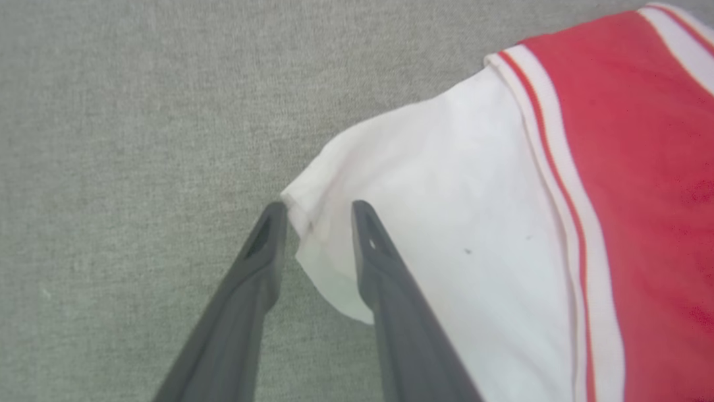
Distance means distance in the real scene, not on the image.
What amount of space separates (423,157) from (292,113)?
6.2 cm

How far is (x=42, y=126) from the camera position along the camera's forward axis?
13.7cm

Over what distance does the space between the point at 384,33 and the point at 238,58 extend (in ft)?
0.236

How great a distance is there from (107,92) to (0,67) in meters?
0.066

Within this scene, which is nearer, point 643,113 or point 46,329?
point 46,329

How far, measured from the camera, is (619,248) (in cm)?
14.1

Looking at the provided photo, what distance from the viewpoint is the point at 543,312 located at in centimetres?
13.6

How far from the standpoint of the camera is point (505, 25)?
163mm

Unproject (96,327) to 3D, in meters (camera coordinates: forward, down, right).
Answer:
(0.126, 0.053, -0.109)

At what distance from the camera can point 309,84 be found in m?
0.148

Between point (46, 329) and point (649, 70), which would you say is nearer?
point (46, 329)

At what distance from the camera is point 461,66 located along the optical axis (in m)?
0.156

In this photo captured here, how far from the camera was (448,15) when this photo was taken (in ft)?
0.528

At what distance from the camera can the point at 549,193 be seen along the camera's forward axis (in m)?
0.144

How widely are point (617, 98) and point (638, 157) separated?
29 millimetres

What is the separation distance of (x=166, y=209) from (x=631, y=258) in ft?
0.649

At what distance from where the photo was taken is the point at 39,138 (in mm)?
136

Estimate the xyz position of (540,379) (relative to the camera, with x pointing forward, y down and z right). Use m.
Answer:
(0.133, 0.070, 0.072)

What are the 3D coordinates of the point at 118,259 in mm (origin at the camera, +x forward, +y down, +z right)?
(130, 25, -102)

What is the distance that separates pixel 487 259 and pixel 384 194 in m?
0.050
